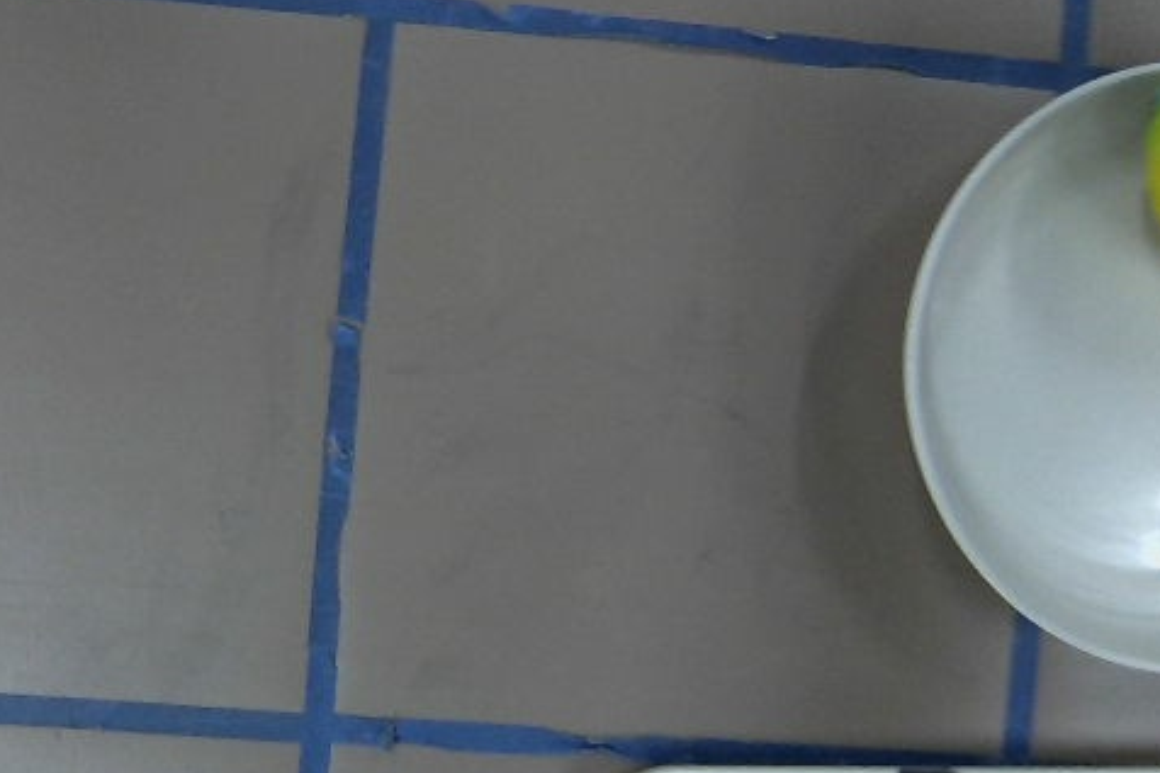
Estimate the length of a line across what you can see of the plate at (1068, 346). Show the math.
Actual span ≈ 17.8 cm
Opposite edges: (1068, 93), (1068, 640)
Span in the image = 640 − 93 = 547 px
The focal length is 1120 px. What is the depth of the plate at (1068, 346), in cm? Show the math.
Depth = focal length × actual span / span in the image = 1120 × 17.8 / 547 = 36.4 cm
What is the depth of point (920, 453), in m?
0.359
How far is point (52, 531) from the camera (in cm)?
36.6
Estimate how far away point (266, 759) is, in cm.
37.0
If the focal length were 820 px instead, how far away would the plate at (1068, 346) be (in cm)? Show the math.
Depth = focal length × actual span / span in the image = 820 × 17.8 / 547 = 26.7 cm
